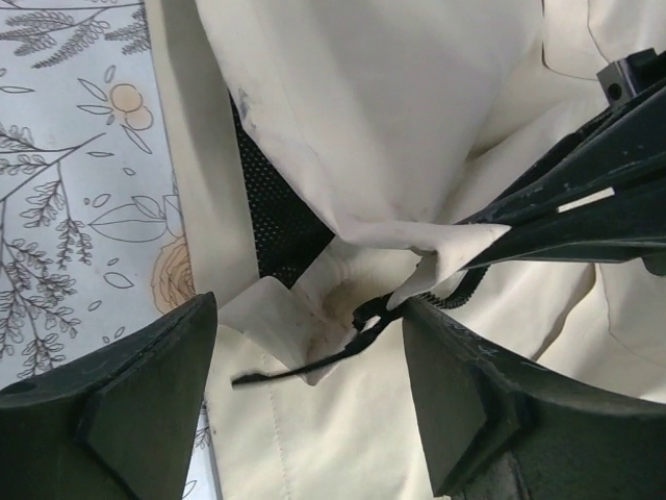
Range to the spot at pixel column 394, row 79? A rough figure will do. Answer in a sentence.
The range from the camera to the spot at pixel column 394, row 79 is 18 centimetres.
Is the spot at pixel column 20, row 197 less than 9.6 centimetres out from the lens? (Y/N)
N
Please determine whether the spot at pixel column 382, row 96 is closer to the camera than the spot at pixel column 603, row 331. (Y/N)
Y
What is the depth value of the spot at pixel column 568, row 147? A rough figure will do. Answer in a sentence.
The spot at pixel column 568, row 147 is at a depth of 17 centimetres.
